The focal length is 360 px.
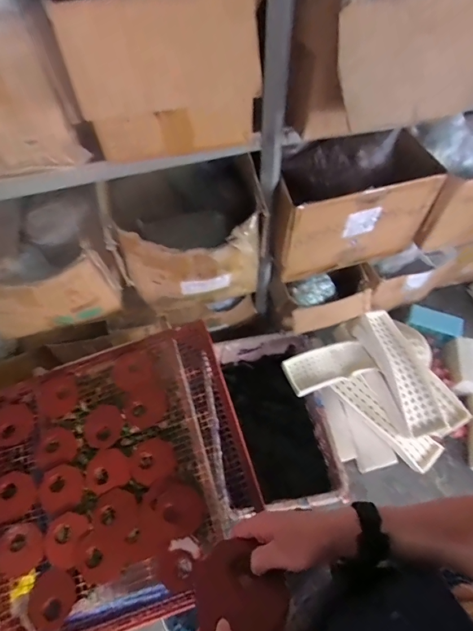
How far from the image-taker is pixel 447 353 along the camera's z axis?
152.2cm

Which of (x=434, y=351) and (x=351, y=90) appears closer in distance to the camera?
(x=351, y=90)

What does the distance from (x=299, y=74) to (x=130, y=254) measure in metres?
0.571

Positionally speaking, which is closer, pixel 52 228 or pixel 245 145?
pixel 245 145

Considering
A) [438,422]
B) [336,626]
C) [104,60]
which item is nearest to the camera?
[336,626]

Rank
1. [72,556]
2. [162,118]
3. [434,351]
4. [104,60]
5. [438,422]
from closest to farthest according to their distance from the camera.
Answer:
[104,60]
[162,118]
[72,556]
[438,422]
[434,351]

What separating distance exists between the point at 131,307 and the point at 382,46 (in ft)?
3.760

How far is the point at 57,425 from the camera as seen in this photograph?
0.921 metres

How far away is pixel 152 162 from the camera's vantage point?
2.810ft

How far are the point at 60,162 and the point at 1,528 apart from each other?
2.745ft

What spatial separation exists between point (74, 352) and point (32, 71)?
851 millimetres

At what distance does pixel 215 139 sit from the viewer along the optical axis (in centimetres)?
79.9

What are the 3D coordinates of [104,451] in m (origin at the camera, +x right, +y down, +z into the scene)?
(-0.320, 0.329, 0.863)

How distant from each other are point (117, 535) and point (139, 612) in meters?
0.149

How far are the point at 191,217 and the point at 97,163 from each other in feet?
0.863

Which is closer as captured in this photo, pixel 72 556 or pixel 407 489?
pixel 72 556

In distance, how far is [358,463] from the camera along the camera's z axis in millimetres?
1349

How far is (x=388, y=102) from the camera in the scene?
124.0 centimetres

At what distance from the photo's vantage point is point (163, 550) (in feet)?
2.498

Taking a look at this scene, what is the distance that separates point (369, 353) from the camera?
53.24 inches

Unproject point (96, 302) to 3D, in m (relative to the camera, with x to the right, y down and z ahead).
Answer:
(-0.389, -0.037, 0.987)

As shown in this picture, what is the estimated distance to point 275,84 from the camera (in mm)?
748

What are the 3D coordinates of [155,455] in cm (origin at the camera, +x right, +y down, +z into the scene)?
(-18.8, 32.4, 82.5)
